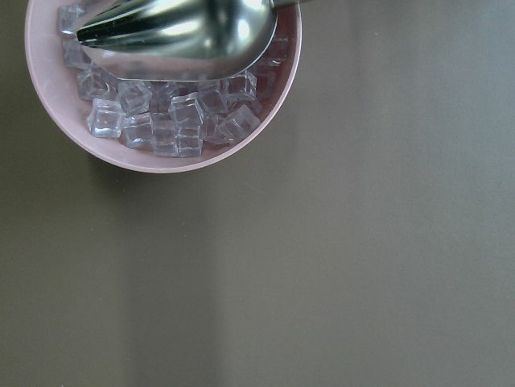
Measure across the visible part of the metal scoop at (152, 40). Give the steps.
Real size ≈ 14.3 cm
Edge pixels: (79, 40), (270, 40)
Size in pixels = 270 - 79 = 191 px
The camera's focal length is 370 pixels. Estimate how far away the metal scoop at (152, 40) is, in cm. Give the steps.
Distance = focal length × real size / size in pixels = 370 × 14.3 / 191 = 27.7 cm
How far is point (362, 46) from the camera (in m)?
0.357
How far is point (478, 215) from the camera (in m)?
0.358
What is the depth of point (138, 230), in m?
0.363
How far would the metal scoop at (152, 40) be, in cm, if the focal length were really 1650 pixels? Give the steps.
Distance = focal length × real size / size in pixels = 1650 × 14.3 / 191 = 123.5 cm
